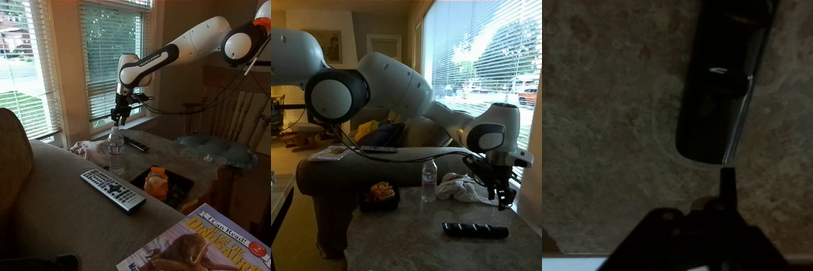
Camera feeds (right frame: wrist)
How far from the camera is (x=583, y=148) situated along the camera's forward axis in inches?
10.47

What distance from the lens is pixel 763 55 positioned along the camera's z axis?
0.229 metres

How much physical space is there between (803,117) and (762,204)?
0.089 metres

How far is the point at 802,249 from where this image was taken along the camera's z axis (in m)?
0.309

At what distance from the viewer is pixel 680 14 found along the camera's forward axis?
21.8 centimetres

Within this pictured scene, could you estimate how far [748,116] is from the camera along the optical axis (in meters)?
0.250

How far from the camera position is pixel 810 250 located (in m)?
0.309

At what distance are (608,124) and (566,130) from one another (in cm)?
3.1

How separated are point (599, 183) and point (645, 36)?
4.93 inches

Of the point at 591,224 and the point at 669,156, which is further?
the point at 591,224

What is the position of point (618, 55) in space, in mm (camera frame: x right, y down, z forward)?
(-38, -54, 232)

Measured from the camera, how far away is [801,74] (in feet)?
0.766

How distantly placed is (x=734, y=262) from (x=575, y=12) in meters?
0.189

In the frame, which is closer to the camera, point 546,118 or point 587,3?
point 587,3

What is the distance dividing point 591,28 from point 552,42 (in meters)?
0.028

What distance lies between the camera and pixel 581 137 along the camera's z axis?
26.2 cm

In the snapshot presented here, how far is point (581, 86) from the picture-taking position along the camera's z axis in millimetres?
243

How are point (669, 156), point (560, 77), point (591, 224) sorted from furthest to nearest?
point (591, 224) → point (669, 156) → point (560, 77)

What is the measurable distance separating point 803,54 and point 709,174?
12.0cm

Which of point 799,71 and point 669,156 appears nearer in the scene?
point 799,71

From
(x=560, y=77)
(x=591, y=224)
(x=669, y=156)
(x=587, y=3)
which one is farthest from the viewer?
(x=591, y=224)

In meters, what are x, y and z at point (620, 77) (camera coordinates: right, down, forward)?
(-0.038, -0.040, 0.239)

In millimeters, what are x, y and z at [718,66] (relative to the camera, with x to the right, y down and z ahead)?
(27, -45, 214)
